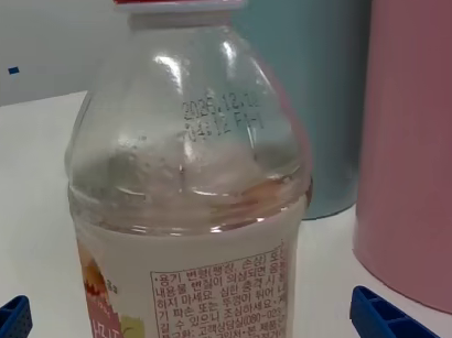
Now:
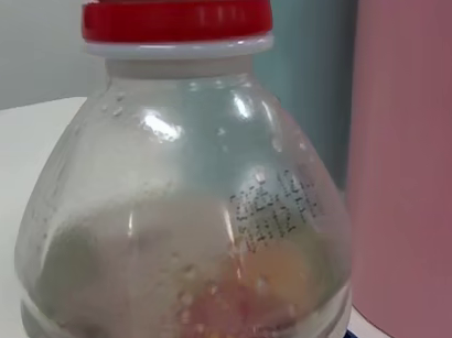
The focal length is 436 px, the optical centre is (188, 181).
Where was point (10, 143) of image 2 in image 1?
[43, 130]
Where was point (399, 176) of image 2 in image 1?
[408, 144]
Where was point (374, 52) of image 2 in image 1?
[386, 32]
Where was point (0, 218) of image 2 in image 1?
[39, 193]
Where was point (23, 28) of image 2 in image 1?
[50, 23]
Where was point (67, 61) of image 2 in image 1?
[92, 56]
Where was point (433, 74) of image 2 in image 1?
[438, 49]
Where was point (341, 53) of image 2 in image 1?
[357, 38]
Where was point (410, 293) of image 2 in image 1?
[417, 251]
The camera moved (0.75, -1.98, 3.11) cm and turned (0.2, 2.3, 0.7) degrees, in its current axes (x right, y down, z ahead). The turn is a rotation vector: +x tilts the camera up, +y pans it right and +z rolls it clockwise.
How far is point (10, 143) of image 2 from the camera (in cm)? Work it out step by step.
In image 1: (43, 130)
Lens distortion: small
Without the rotation = (43, 130) rotated by (-0.2, -2.3, -0.7) degrees = (23, 133)
Parallax in x = 23 - 10 = 13 px
Pixels from centre = 23 - 188 = -165 px
Depth = (focal length * move right - pixels from centre * move ahead) / parallax = (436 * 0.75 - (-165) * 3.11) / 13 = (327 - (-513.15)) / 13 = 840.15 / 13 = 64.6 cm
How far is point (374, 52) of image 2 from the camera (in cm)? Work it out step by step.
In image 1: (386, 32)
Lens distortion: small
Without the rotation = (386, 32) rotated by (-0.2, -2.3, -0.7) degrees = (363, 34)
Parallax in y = 34 - 52 = -18 px
Pixels from centre = 34 - 181 = -147 px
Depth = (focal length * move down - pixels from centre * move ahead) / parallax = (436 * (-1.98) - (-147) * 3.11) / (-18) = (-863.28 - (-457.17)) / (-18) = -406.11 / (-18) = 22.6 cm
